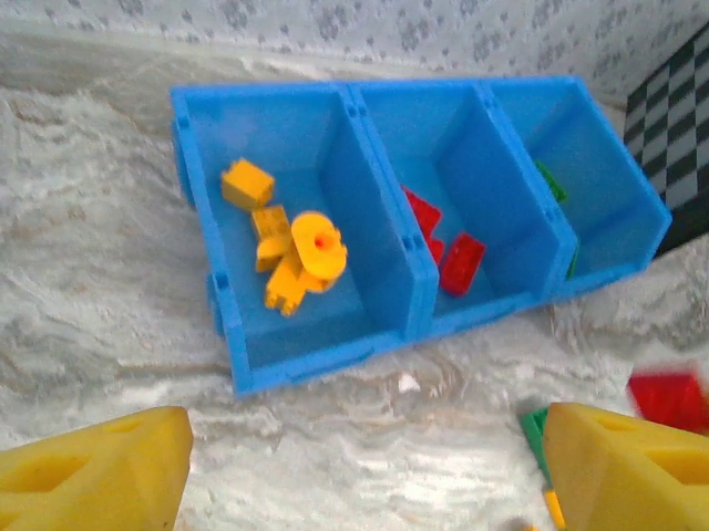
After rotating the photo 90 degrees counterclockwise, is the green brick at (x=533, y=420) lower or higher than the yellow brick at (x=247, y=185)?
higher
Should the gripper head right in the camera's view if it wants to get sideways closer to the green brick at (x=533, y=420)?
yes
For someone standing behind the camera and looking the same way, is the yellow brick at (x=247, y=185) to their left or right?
left
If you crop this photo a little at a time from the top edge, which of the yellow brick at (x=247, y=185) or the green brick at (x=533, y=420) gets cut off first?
the yellow brick
